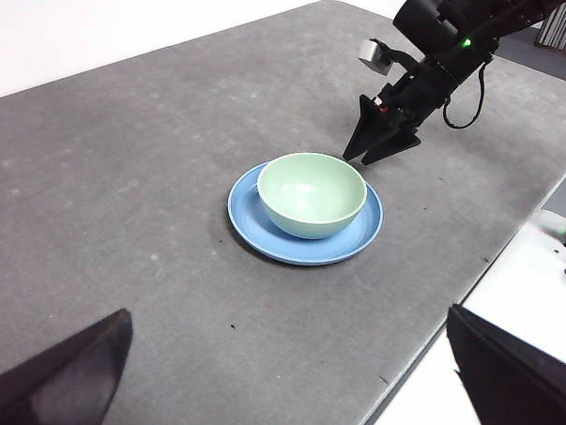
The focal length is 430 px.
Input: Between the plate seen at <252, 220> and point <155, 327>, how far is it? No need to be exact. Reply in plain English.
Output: About 17 cm.
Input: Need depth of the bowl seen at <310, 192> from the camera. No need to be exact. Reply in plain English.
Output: About 58 cm from the camera.
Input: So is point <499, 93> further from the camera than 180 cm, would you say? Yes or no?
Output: no
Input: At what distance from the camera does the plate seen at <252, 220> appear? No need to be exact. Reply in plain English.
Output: Estimated at 54 cm.
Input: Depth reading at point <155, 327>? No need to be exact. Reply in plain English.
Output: Approximately 44 cm.
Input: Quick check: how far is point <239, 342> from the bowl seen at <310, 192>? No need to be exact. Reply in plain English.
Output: 23 cm
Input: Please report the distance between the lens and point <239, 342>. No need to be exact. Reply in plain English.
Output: I'd estimate 43 cm.
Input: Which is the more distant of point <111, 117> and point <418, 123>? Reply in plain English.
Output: Point <111, 117>, I'd say.
